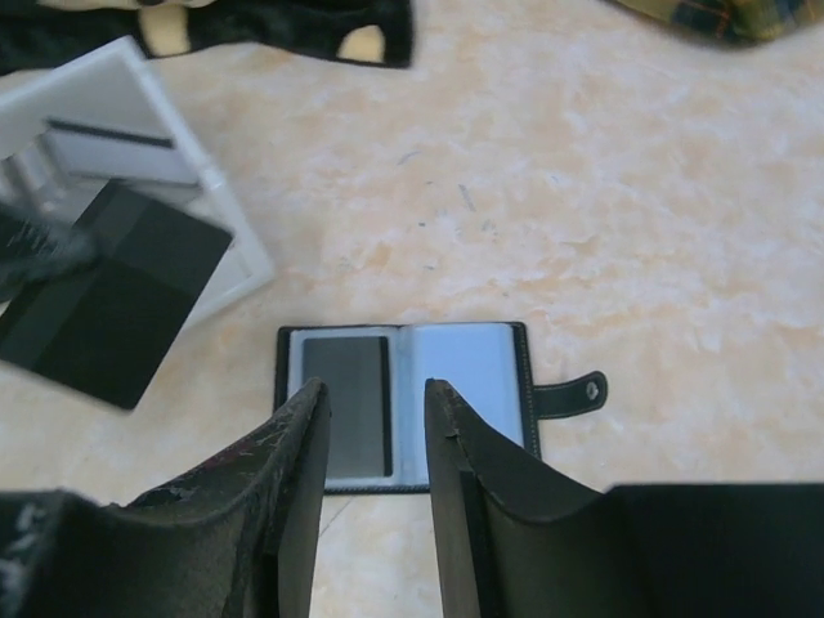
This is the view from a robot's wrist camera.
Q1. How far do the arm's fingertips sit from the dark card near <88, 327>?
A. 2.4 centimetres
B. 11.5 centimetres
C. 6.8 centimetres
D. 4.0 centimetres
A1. B

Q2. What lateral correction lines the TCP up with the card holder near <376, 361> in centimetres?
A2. 0.7 centimetres to the left

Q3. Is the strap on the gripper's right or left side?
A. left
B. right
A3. B

